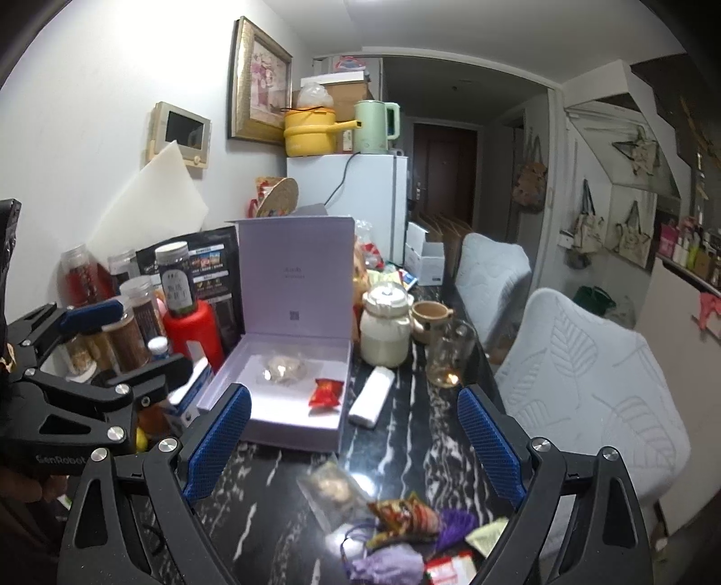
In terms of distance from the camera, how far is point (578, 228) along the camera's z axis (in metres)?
1.413

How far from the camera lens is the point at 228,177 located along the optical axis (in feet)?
2.562

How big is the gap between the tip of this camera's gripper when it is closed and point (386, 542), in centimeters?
23.3

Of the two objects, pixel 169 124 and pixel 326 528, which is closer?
pixel 326 528

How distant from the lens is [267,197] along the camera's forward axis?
0.661m

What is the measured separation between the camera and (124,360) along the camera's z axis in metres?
0.290

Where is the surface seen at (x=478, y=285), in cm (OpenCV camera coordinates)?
(38.7, -6.7, 80.5)

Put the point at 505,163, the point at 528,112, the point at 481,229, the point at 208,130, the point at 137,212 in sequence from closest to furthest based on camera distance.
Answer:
the point at 137,212 → the point at 208,130 → the point at 528,112 → the point at 505,163 → the point at 481,229

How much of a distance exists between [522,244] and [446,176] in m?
1.851

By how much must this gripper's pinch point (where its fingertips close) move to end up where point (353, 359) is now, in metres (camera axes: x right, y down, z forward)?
(-0.003, 0.071, 0.432)

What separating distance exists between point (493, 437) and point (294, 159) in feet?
3.946

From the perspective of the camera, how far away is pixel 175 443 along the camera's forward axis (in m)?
0.069

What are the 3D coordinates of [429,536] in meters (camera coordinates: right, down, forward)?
(0.083, 0.258, 0.224)

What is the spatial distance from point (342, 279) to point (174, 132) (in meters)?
0.561

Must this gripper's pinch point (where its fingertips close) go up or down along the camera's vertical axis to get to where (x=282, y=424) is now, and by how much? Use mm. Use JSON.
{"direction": "down", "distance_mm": 121}

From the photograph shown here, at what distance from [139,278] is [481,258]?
912 mm

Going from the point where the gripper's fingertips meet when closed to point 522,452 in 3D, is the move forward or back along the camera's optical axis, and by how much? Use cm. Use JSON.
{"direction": "back", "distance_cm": 6.2}

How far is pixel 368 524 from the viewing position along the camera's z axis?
26.0 cm

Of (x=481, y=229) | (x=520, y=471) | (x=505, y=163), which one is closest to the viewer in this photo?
(x=520, y=471)

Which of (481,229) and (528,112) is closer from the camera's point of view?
(528,112)

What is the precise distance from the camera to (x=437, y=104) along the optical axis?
2382 millimetres

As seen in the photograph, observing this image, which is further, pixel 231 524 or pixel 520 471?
pixel 231 524

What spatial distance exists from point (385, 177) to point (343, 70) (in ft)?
1.985

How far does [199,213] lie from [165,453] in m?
0.732

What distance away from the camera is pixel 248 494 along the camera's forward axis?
0.937 ft

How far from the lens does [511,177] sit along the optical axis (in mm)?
2503

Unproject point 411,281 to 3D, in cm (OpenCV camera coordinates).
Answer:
(18.8, -8.7, 90.3)
